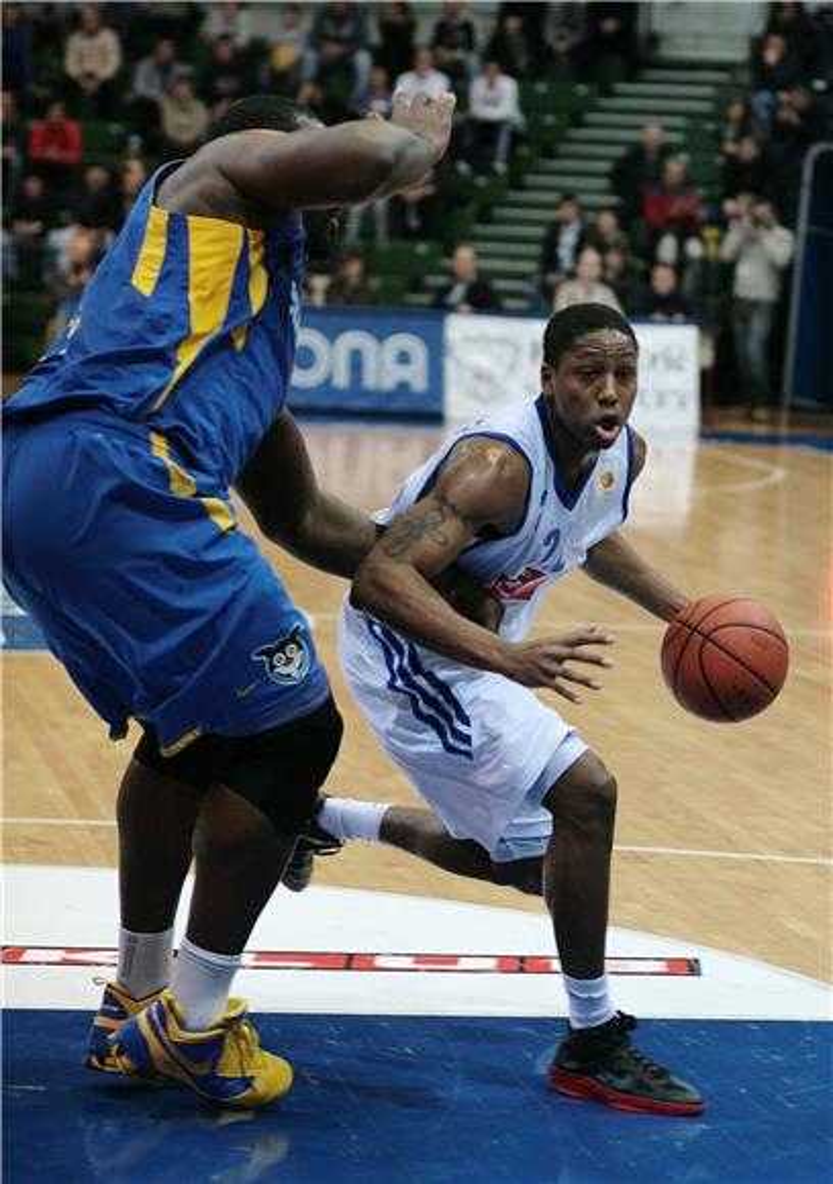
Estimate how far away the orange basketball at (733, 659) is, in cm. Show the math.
Edge pixels: (660, 659), (789, 659)
Real span ≈ 29.4 cm
Span in the image = 789 − 660 = 129 px
Focal length ≈ 2250 px
Distance = focal length × real span / span in the image = 2250 × 29.4 / 129 = 512.8 cm
